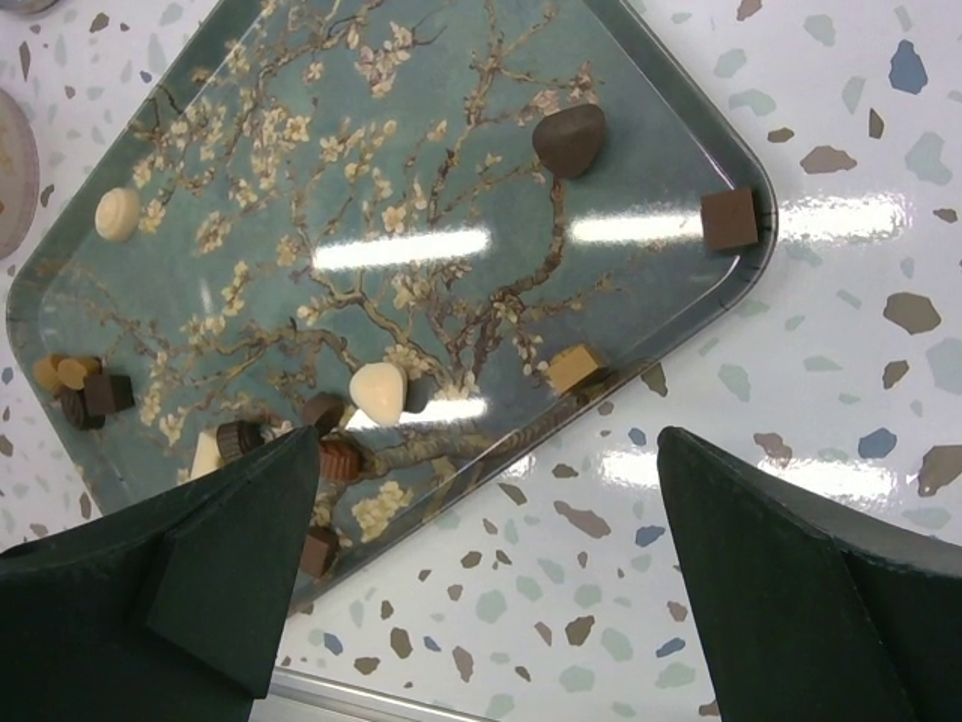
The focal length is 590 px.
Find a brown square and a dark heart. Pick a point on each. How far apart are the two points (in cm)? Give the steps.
Brown square: pixel (729, 226), depth: about 24.7 cm
Dark heart: pixel (568, 136), depth: about 25.9 cm
Offset in the image plane: about 7.8 cm
Depth offset = 25.9 - 24.7 = 1.2 cm
Distance = sqrt(offset in the image plane^2 + depth offset^2) = sqrt(7.8^2 + 1.2^2) = 7.9 cm
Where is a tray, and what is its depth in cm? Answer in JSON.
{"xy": [352, 209], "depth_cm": 32.7}
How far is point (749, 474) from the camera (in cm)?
10.7
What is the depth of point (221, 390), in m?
0.373
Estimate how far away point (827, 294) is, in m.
0.255
